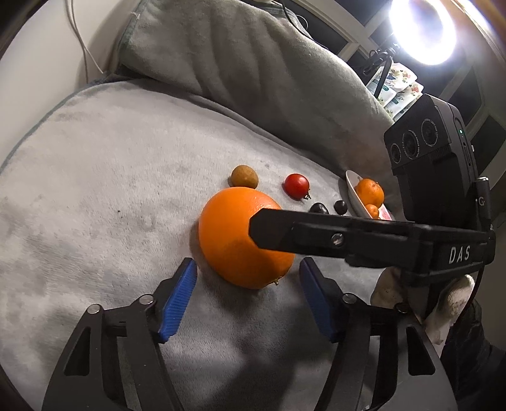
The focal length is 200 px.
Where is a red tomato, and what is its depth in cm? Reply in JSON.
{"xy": [296, 186], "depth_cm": 23.9}
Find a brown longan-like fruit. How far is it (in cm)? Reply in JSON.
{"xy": [244, 177], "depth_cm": 19.4}
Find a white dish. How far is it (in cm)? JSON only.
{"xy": [353, 193], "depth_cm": 32.2}
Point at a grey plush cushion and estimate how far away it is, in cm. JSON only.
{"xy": [94, 189], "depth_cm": 11.5}
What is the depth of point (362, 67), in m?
0.306
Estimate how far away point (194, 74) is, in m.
0.241
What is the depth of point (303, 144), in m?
0.352
